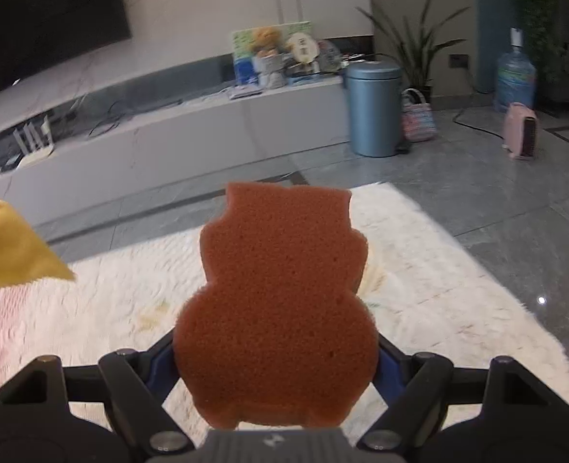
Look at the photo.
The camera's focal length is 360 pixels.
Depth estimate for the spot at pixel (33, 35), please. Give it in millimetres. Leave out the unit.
1134
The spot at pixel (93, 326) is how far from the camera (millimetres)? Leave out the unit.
318
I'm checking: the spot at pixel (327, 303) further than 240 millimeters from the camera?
no
